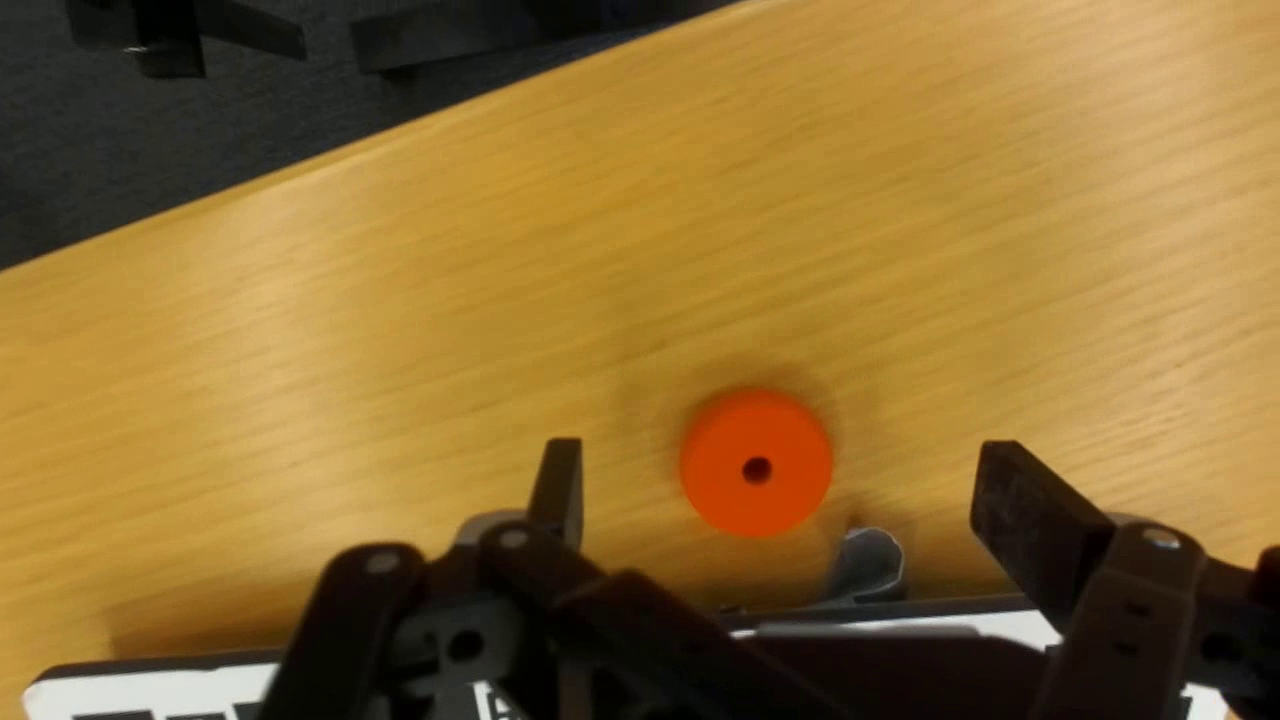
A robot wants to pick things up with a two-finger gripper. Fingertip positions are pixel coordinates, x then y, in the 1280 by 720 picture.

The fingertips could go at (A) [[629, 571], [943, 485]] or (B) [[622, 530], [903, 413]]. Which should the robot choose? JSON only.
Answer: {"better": "B", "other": "slips"}

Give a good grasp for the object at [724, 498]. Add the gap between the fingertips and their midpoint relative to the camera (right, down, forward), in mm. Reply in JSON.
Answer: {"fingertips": [[643, 497], [865, 419]], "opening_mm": 58, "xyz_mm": [27, 24, 183]}

